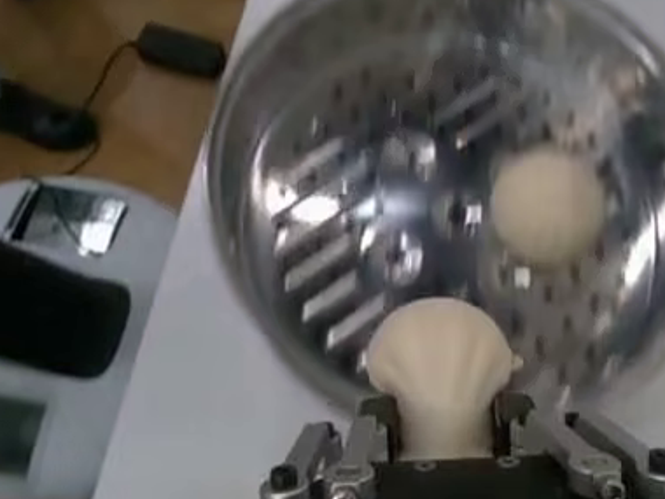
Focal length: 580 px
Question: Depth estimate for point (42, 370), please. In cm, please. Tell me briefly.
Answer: Somewhere near 102.0 cm.

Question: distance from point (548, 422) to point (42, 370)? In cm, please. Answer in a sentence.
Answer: That's roughly 101.1 cm.

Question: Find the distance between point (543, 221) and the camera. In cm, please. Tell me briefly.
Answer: Depth: 33.2 cm.

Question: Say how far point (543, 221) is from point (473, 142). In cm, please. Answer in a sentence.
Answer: The distance is about 9.4 cm.

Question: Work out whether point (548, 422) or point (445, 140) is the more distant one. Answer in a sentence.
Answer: That's point (445, 140).

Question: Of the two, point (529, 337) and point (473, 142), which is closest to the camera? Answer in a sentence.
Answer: It's point (529, 337).

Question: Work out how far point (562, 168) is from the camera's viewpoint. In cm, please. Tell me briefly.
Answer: 33.3 cm.

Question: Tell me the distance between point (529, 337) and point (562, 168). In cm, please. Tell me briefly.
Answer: Around 10.4 cm.

